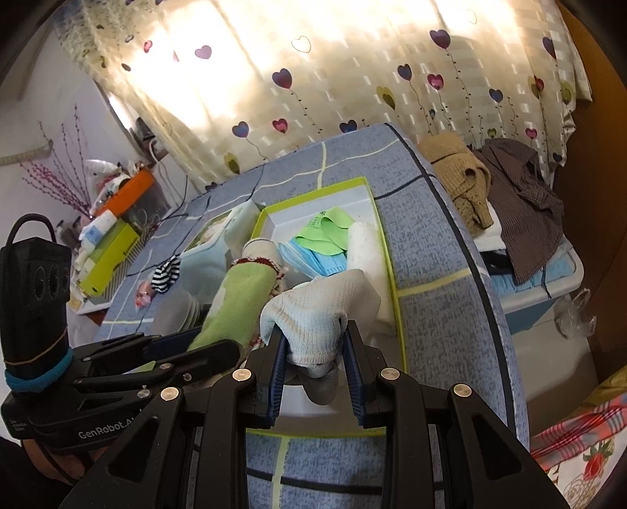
the point at (200,145) observed depth - 61.6 centimetres.
range to the point at (395,276) - 21.5 centimetres.
the point at (297,121) camera depth - 60.1 centimetres.
depth reading for the point at (392,298) - 16.4 centimetres.
